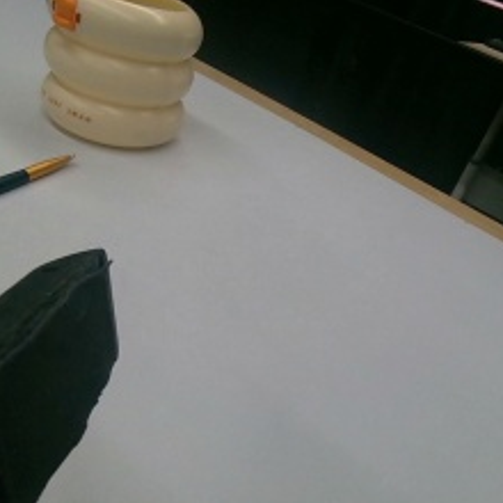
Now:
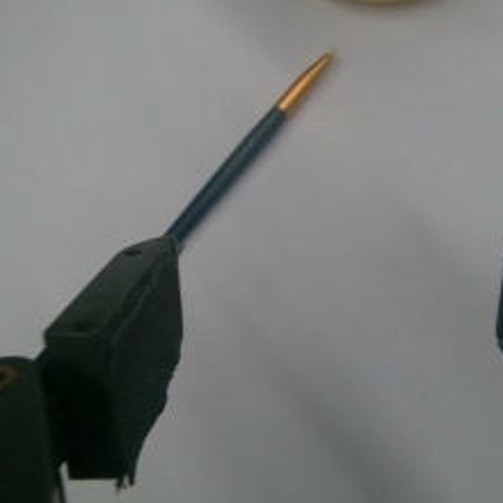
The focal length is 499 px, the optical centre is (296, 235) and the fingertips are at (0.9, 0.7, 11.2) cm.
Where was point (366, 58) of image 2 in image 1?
[97, 166]
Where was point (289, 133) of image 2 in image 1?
[27, 190]
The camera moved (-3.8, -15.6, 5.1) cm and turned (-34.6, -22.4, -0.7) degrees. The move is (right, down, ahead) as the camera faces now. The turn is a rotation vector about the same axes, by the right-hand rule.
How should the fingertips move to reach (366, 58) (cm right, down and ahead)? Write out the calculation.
Same point in image 1: (97, 166)
Lens distortion: small
Corrected for the turn = (97, 166) rotated by (34.6, 22.4, 0.7) degrees = (283, -201)
Disparity in y = -201 - 58 = -259 px
Pixels from centre = -201 - 235 = -436 px
Depth = (focal length * move down - pixels from centre * move ahead) / disparity = (499 * (-15.6) - (-436) * 5.1) / (-259) = (-7784.4 - (-2223.6)) / (-259) = -5560.8 / (-259) = 21.5 cm
Right of the camera = (x - centre x) * depth / focal length = (366 - 296) * 21.5 / 499 = 3.0 cm
Down from the camera = (y - centre y) * depth / focal length = (58 - 235) * 21.5 / 499 = -7.6 cm
From the fingertips = (right, down, depth) - fingertips = (3.0, -7.6, 21.5) - (0.9, 0.7, 11.2) = (2.1, -8.3, 10.3) cm
Between the fingers? no
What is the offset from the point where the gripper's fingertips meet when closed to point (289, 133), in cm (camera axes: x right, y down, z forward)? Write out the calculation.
Same point in image 1: (27, 190)
Lens distortion: small
Corrected for the turn = (27, 190) rotated by (34.6, 22.4, 0.7) degrees = (214, -152)
Disparity in y = -152 - 133 = -285 px
Pixels from centre = -152 - 235 = -387 px
Depth = (focal length * move down - pixels from centre * move ahead) / disparity = (499 * (-15.6) - (-387) * 5.1) / (-285) = (-7784.4 - (-1973.7)) / (-285) = -5810.7 / (-285) = 20.4 cm
Right of the camera = (x - centre x) * depth / focal length = (289 - 296) * 20.4 / 499 = -0.3 cm
Down from the camera = (y - centre y) * depth / focal length = (133 - 235) * 20.4 / 499 = -4.2 cm
From the fingertips = (right, down, depth) - fingertips = (-0.3, -4.2, 20.4) - (0.9, 0.7, 11.2) = (-1.2, -4.9, 9.2) cm
Between the fingers? no
